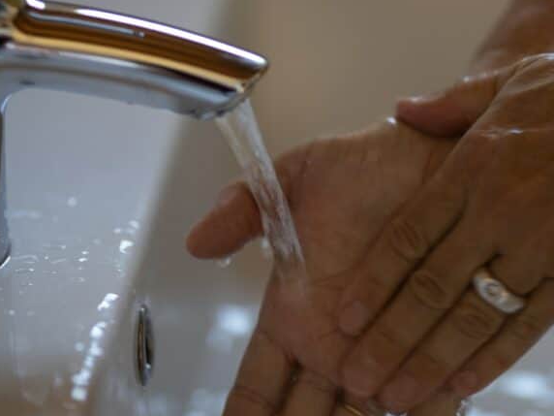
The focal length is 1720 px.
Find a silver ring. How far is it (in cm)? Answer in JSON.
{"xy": [496, 292], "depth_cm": 63.1}
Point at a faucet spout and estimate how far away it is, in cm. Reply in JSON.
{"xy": [113, 57], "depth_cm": 56.1}
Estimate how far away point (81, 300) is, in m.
0.615
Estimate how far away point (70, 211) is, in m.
0.666
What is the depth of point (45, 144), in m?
0.718
